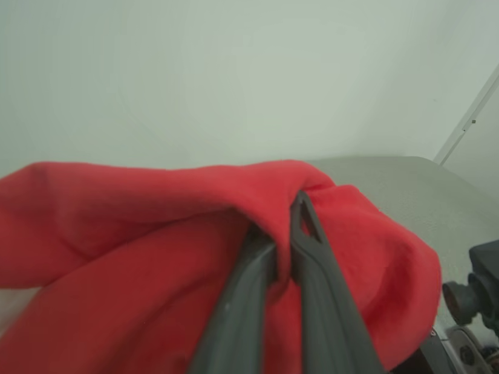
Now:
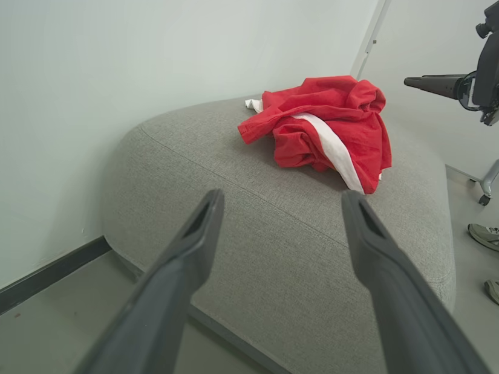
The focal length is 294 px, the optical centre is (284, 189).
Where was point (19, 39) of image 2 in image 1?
[186, 112]
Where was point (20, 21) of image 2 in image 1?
[189, 102]
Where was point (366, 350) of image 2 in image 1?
out of view
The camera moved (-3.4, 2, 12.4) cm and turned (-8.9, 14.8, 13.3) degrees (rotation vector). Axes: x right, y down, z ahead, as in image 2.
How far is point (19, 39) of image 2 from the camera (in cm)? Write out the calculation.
Same point in image 1: (186, 112)
Lens distortion: too large to triangulate
Depth ≈ 33.1 cm
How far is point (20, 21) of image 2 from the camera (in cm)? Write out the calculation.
Same point in image 1: (189, 102)
Lens distortion: too large to triangulate
Depth ≈ 32.2 cm
